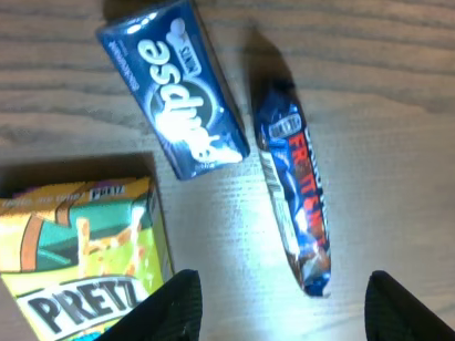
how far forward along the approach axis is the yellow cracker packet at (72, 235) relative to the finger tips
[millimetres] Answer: 70
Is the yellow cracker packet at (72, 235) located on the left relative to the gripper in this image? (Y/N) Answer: Y.
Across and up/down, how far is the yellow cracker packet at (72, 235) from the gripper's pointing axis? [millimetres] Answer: left by 101, down by 37
